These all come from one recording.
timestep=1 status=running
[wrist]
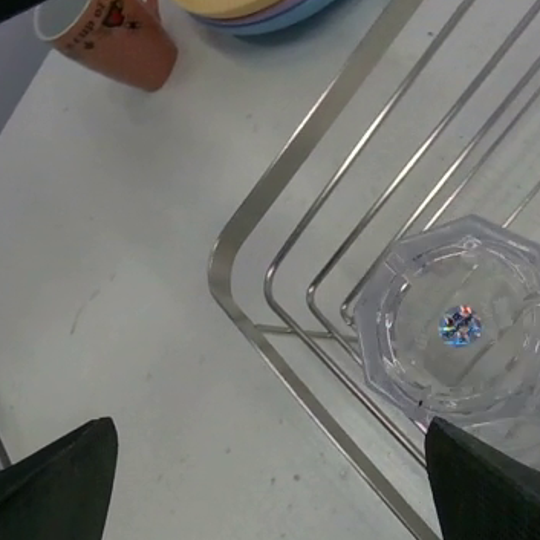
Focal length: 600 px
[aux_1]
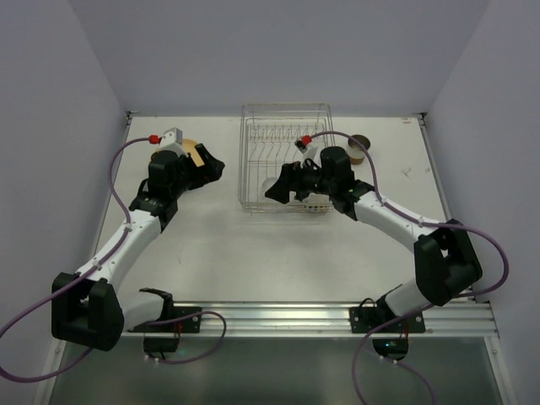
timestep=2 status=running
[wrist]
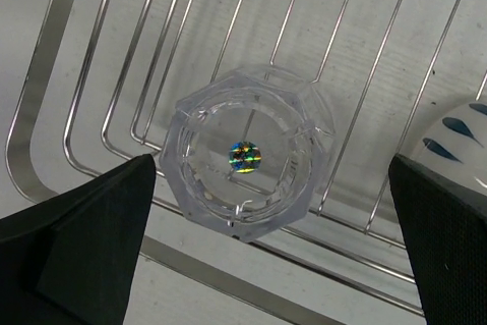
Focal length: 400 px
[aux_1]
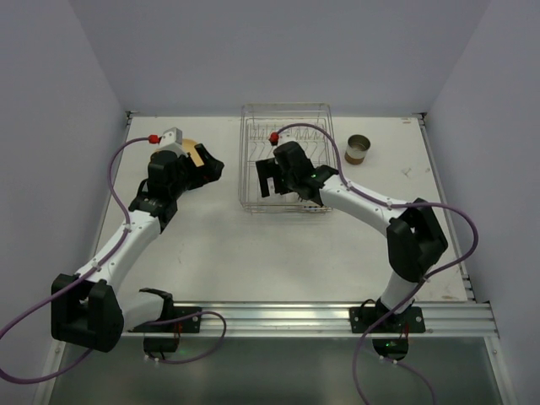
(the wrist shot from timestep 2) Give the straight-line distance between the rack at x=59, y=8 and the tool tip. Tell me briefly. About 11 cm.
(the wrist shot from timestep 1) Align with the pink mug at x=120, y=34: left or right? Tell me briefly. Confirmed: left.
